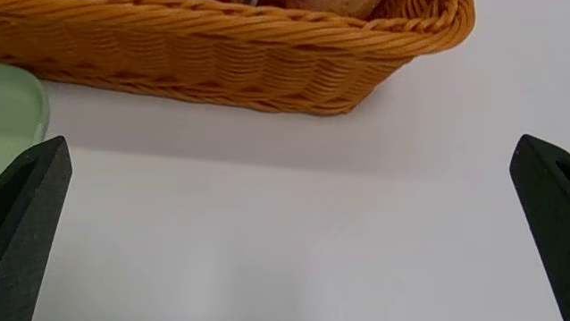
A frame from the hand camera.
Prompt: From this vantage point, how far off is the spot at (189, 213)? A rough figure will do. Don't use digits.
Response: thirty centimetres

Prompt: Compared with the spot at (422, 43), is the spot at (422, 98) farther from the camera? Write 1 for yes and 0 for no.
Response: 1

Prompt: Depth estimate for the spot at (463, 94), please. A rough figure will do. Don't use digits.
Response: thirty-nine centimetres

Prompt: Is the spot at (532, 87) nearer the camera than the spot at (378, 47) is? Write 1 for yes and 0 for no.
Response: 0

Prompt: Distance of the spot at (184, 281) from the lens? A rough figure will do. Don't use digits.
Response: twenty-seven centimetres

